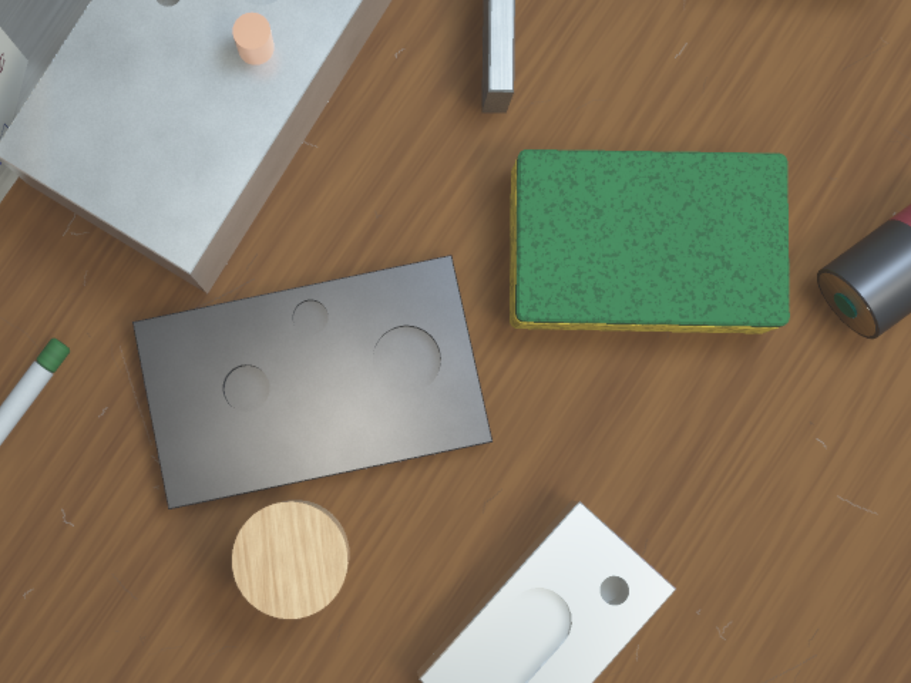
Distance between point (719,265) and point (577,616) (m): 0.14
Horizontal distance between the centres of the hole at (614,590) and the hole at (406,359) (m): 0.12
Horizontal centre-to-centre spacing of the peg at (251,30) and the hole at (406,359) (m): 0.12
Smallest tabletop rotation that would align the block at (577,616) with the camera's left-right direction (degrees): 48
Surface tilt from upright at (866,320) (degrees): 0
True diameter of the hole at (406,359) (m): 0.03
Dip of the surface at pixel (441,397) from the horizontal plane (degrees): 0
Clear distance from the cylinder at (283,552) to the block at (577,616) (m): 0.04
